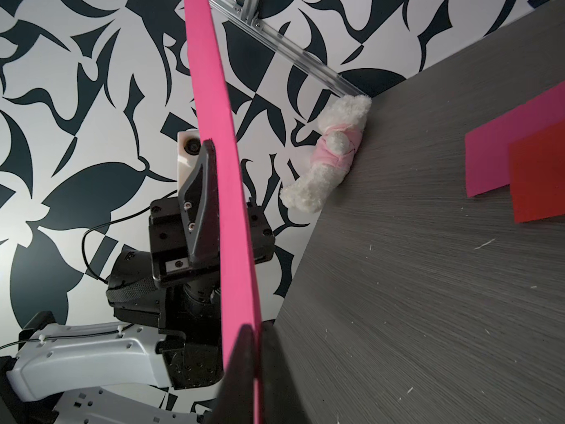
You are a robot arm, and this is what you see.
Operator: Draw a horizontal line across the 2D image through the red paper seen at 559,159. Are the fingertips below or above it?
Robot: below
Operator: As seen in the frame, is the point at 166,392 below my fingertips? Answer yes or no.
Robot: yes
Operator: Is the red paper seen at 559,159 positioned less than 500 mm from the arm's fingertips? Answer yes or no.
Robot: yes
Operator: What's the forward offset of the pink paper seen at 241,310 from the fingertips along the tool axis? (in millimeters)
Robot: 6 mm
